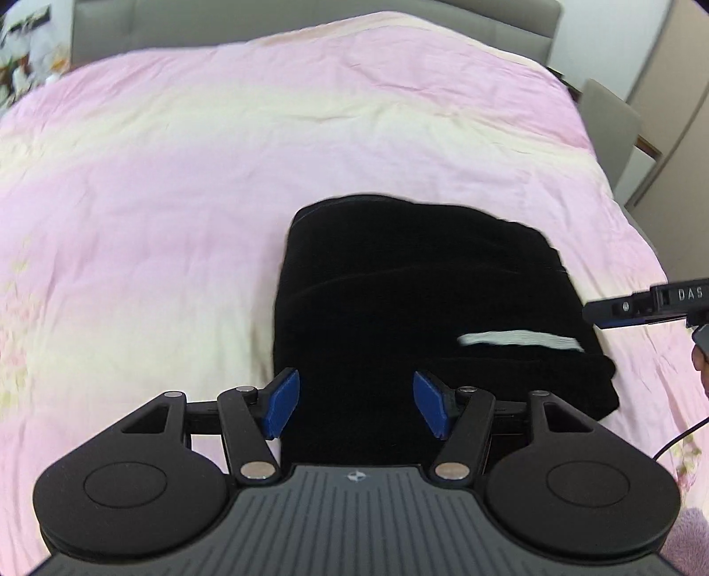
What's the z-distance of the spot at pixel (x=534, y=438) from the camera? Round it. Use a full sentence. Along the camera's viewing axis, the spot at pixel (x=534, y=438) is 7 centimetres out.
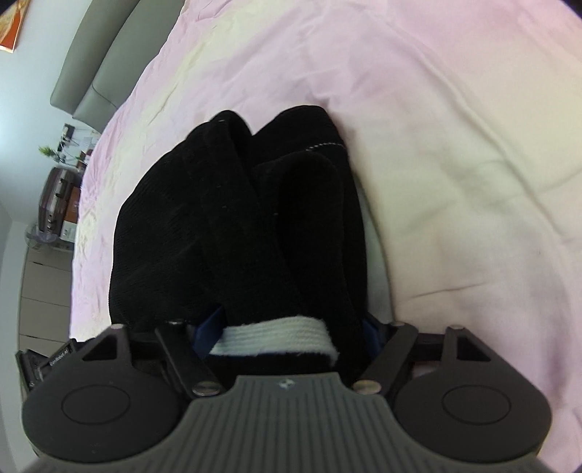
What's the z-distance of the spot at pixel (x=339, y=108) from the camera? Round it. Use a full sentence. Along the camera's viewing axis, the spot at pixel (x=339, y=108) is 18 centimetres out.
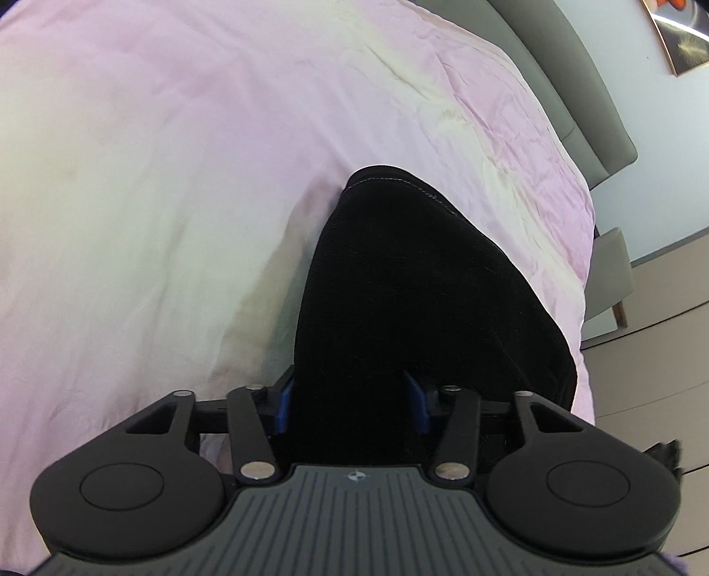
What's the z-distance of the spot at pixel (x=188, y=239) from the camera? Round it. Use a full sentence. Along the camera's viewing axis, the spot at pixel (x=188, y=239) is 14 centimetres out.
